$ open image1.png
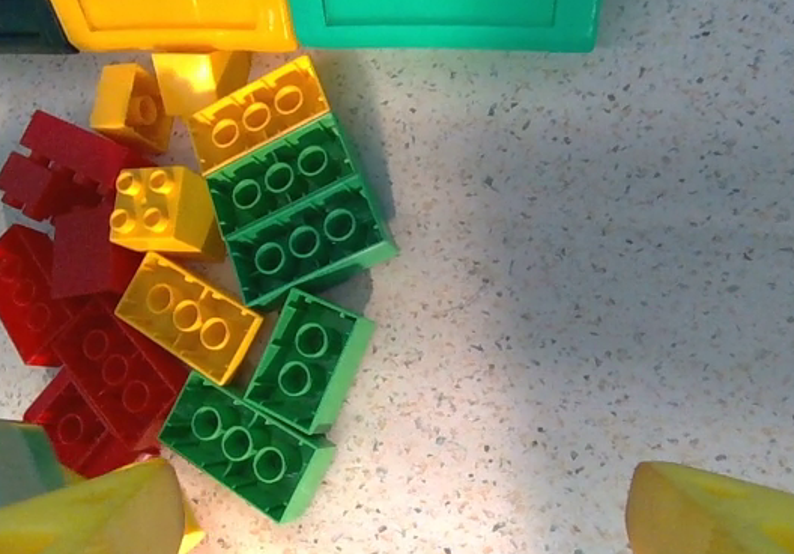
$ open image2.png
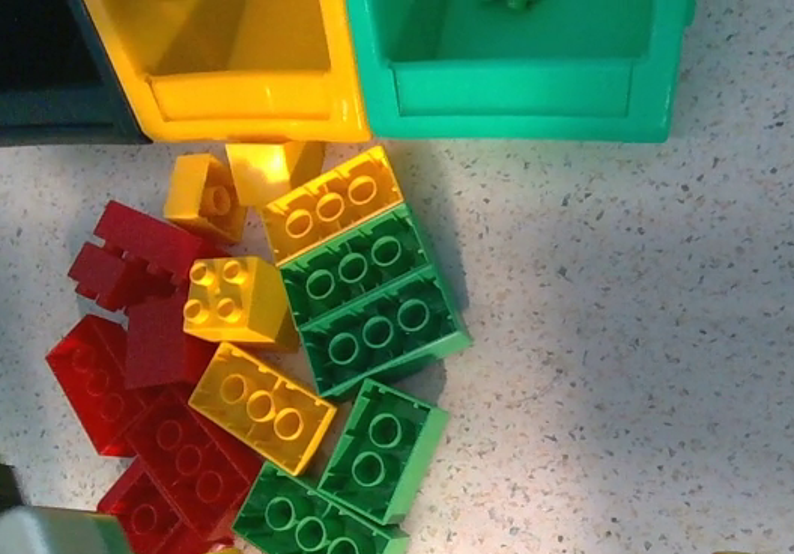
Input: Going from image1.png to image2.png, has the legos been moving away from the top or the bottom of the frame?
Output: The top
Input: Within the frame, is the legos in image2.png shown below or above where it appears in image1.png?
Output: Below
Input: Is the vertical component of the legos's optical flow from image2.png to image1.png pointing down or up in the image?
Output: Up
